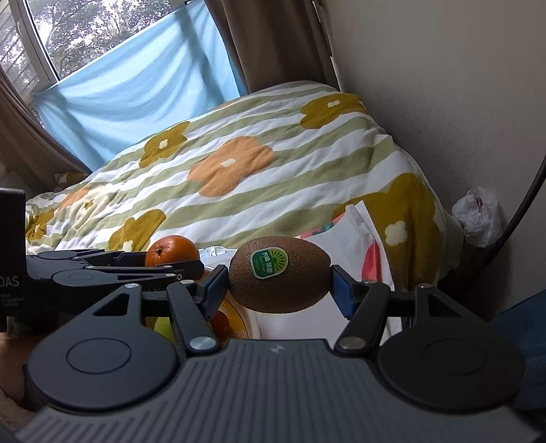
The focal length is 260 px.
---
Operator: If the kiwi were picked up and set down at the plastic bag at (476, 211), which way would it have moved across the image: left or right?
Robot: right
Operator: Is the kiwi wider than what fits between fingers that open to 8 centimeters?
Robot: no
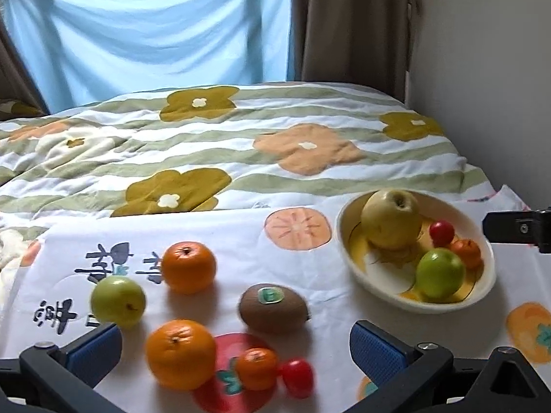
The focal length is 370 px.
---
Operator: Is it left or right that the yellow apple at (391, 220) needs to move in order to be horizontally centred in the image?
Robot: left
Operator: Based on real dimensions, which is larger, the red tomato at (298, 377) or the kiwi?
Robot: the kiwi
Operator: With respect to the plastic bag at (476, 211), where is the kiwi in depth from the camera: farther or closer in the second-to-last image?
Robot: closer
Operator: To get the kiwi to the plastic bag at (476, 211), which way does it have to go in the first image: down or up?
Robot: up
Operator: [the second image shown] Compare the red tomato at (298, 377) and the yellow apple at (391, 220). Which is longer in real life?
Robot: the yellow apple
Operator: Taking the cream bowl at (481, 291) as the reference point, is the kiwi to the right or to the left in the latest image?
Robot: left
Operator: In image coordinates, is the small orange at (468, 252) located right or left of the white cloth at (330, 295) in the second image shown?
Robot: right
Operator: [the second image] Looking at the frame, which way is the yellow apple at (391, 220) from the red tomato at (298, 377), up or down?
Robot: up
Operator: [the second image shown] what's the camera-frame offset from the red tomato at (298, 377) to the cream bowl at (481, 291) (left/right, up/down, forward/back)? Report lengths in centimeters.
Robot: right by 20.3 centimeters, up by 5.8 centimeters, forward by 3.7 centimeters
